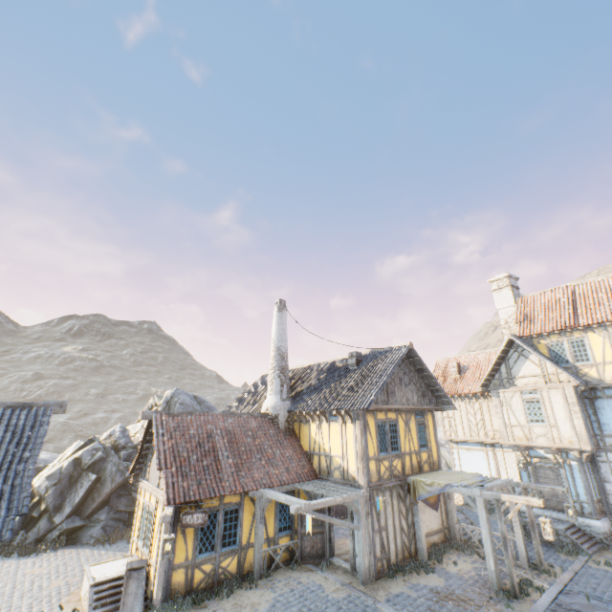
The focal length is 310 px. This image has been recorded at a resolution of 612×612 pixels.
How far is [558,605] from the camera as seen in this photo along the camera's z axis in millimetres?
9516

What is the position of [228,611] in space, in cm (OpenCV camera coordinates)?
(-239, 936, 938)

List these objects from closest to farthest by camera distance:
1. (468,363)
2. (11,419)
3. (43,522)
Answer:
(11,419)
(43,522)
(468,363)

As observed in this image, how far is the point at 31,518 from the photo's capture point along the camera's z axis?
595 inches

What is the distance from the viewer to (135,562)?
34.0 feet

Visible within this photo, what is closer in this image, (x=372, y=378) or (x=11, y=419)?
(x=11, y=419)

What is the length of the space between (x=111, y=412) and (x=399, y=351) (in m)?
60.9

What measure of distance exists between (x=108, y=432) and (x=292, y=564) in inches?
545

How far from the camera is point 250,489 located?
38.6 ft

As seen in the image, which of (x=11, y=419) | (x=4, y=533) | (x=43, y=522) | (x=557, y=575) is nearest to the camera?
(x=4, y=533)

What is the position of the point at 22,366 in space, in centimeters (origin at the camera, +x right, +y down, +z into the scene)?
(-6330, 1356, 6831)

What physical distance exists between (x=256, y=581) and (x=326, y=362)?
10.7 m

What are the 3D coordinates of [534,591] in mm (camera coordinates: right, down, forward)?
(7674, 9605, 10297)

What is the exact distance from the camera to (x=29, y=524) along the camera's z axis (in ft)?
49.0

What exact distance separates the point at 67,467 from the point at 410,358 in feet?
62.2

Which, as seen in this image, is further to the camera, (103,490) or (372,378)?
(103,490)

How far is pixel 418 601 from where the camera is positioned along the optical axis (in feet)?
32.2

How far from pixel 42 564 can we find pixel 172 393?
9.47 m

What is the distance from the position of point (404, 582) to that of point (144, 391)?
7567 centimetres

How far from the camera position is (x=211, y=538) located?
35.6 ft

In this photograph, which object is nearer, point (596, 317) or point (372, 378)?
point (372, 378)

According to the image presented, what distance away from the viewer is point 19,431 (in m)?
9.03

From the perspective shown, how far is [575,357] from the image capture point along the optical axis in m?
16.1
